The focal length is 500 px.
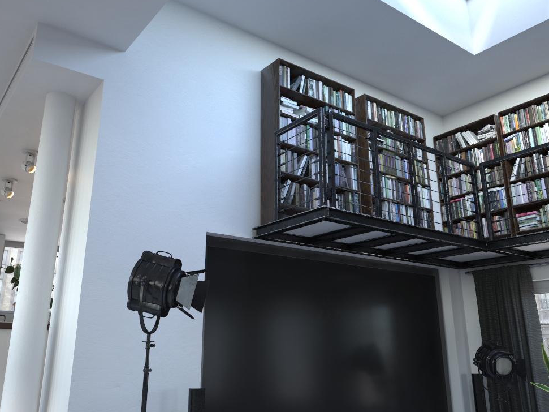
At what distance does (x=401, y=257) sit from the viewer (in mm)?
5609

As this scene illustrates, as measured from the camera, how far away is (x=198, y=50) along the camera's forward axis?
4561 millimetres

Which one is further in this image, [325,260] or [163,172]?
[325,260]

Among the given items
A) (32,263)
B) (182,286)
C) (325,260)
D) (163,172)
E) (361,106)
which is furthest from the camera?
(361,106)

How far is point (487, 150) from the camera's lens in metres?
5.99

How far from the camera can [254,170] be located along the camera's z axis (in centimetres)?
466

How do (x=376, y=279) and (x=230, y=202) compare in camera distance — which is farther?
(x=376, y=279)

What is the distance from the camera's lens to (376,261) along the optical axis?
18.3 feet

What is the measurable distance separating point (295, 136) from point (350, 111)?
3.00ft

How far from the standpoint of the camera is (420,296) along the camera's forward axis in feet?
19.4

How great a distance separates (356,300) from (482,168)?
6.27ft

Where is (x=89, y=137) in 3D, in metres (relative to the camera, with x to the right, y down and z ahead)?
(-1.48, -0.54, 3.98)

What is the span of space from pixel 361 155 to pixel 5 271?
394 cm

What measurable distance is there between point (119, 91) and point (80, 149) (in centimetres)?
60

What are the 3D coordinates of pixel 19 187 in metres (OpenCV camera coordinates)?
(-3.39, -0.24, 6.62)

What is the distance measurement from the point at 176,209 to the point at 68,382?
1.46 metres

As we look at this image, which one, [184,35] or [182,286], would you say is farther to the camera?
[184,35]

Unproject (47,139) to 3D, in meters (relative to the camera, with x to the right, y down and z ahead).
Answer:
(-1.82, -0.53, 4.00)

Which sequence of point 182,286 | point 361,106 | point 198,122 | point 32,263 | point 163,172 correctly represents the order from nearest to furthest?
1. point 182,286
2. point 32,263
3. point 163,172
4. point 198,122
5. point 361,106

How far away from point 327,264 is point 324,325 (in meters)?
0.61

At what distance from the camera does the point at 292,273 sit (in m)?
4.82

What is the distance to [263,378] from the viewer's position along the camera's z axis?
14.4 ft

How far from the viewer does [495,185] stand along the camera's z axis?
19.1ft
